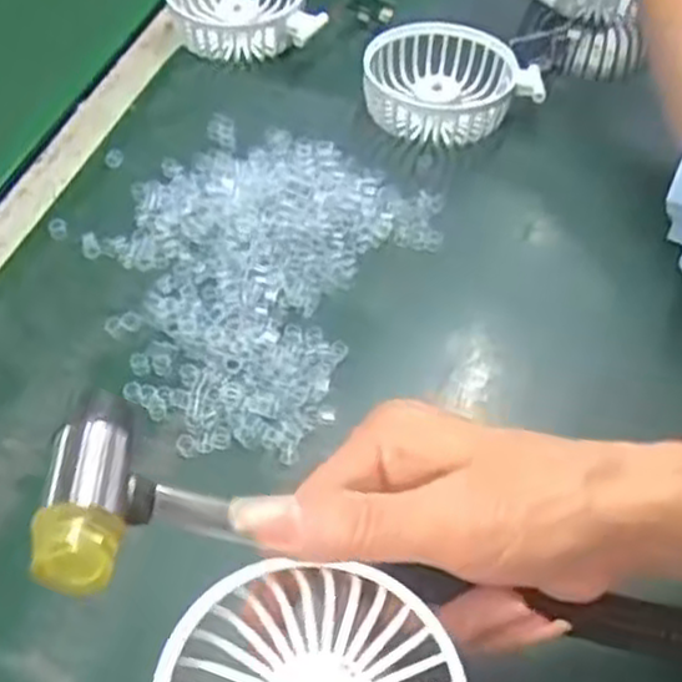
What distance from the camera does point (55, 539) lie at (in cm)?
23.7

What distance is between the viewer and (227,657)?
280mm

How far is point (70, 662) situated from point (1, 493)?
89 millimetres

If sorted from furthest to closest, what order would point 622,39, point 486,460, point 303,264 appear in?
1. point 622,39
2. point 303,264
3. point 486,460

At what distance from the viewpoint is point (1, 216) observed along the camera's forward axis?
52.2 cm

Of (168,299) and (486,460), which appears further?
(168,299)

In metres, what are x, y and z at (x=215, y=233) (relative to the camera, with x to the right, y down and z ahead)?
(-0.068, -0.057, 0.499)

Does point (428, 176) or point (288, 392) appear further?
point (428, 176)

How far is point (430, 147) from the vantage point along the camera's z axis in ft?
1.790

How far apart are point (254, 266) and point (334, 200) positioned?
0.065m

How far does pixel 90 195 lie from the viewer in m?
0.516

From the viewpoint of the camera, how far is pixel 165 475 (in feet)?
1.348

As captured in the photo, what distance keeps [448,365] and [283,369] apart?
0.270ft

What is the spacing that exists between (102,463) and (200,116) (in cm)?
35.2

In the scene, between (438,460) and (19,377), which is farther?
(19,377)

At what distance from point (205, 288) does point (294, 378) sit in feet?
0.247

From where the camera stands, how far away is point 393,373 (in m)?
0.454

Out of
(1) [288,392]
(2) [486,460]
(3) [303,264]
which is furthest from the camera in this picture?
(3) [303,264]

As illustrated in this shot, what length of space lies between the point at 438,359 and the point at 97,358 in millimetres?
168

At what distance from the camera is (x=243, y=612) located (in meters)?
0.284

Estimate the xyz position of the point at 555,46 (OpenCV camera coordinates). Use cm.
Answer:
(13.3, -18.1, 59.8)

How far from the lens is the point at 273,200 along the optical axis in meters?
0.509

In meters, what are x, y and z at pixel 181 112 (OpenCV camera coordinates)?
(-0.096, -0.136, 0.565)
